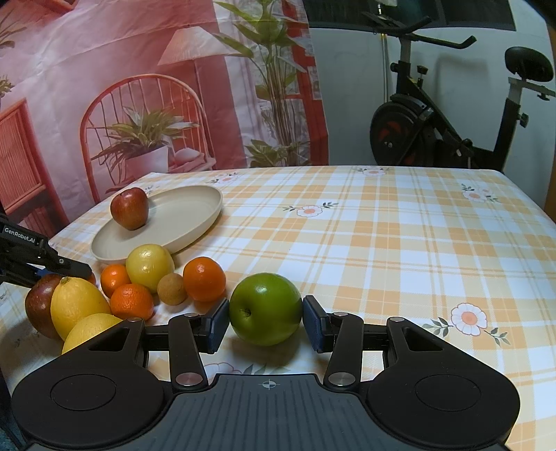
Input: How far does the spot at <155, 70> lie from the point of view of this shot? I need it in millimeters.
Output: 602mm
Input: Calculate the distance from the spot at <155, 70> to the spot at <340, 207>. I need it in millimeters.
Output: 703mm
Input: Tell me how far into the scene the spot at <395, 64> sits, measured from the camera. I need it in millimeters.
Output: 920mm
Input: Let me know how far beyond the spot at <376, 203> the spot at <335, 173> sits along the viewing direction. I need it in millimeters.
Output: 111mm
Input: How much distance separates the camera from the spot at <348, 202>? I need it in millimeters.
Output: 313mm
Input: Please compare the spot at <340, 207> and the spot at <142, 49> and say which is nearer to the camera.
Output: the spot at <340, 207>
Input: how far is the spot at <142, 49> from the spot at <348, 202> in real life
I need it in millimeters.
Output: 745mm
